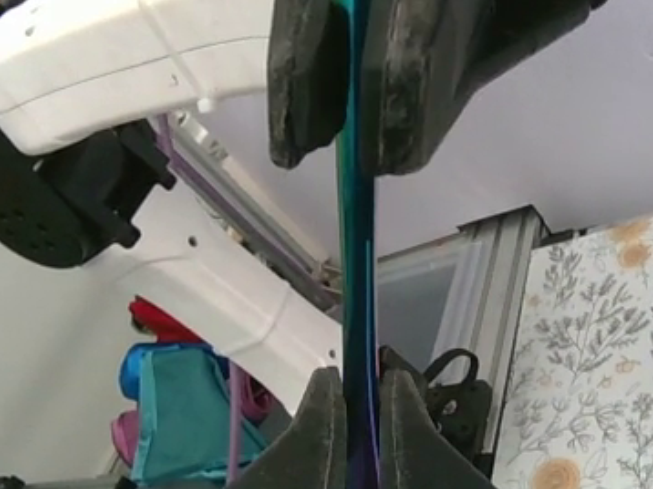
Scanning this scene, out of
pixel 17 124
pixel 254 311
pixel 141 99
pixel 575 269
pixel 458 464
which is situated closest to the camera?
pixel 458 464

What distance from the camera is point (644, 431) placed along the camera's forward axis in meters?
0.488

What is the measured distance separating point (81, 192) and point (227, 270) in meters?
0.097

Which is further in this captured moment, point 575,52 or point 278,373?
point 575,52

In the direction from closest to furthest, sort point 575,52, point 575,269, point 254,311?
point 254,311
point 575,52
point 575,269

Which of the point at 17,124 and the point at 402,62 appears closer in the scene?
the point at 402,62

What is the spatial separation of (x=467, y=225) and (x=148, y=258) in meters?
0.466

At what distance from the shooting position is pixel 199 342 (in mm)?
897

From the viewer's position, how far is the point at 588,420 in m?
0.526

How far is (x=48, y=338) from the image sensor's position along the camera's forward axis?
7.535 feet

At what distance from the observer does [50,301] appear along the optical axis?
2.325m

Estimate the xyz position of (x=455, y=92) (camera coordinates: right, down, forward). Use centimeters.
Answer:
(1.5, -1.8, 8.4)

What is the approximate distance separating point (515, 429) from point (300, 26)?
0.546m

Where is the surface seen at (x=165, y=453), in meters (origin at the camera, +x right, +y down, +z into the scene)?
(-0.183, 0.238, 0.813)

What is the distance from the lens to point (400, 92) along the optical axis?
0.066 meters

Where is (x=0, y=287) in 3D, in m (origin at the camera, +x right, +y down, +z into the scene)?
(-0.992, 0.134, 2.250)

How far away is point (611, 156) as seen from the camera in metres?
0.660

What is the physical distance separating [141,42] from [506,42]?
21.8cm

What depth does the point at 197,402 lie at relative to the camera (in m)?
0.833

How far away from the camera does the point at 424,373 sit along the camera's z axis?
63.7cm

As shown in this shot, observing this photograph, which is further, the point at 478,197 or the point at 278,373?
the point at 478,197

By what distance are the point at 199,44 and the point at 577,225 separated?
1.807 feet

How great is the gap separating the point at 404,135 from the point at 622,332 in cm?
55.2
